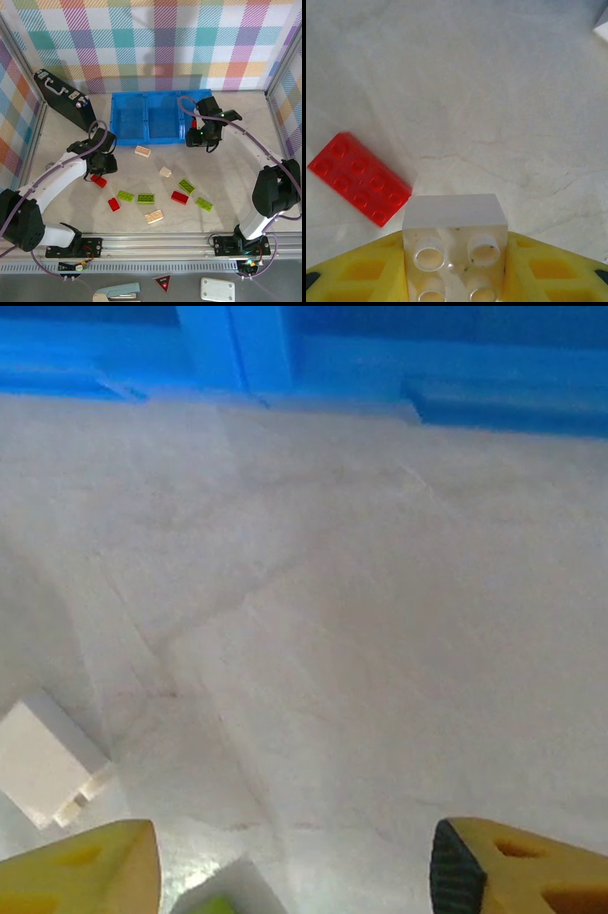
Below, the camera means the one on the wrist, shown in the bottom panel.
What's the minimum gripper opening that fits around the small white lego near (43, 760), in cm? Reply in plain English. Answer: The span of the small white lego near (43, 760) from edge to edge is 4.6 cm.
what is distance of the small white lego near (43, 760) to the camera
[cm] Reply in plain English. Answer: The camera is separated from the small white lego near (43, 760) by 23.8 cm.
